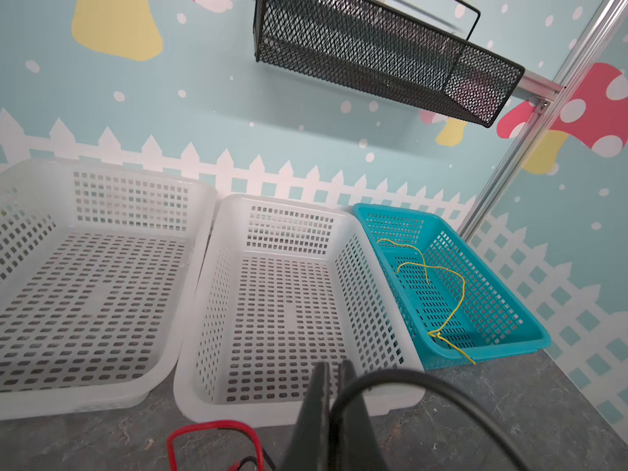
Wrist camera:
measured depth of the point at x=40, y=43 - 370mm
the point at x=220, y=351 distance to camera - 356mm
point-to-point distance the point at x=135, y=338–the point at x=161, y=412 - 97mm
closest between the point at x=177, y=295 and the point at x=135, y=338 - The point at x=135, y=338
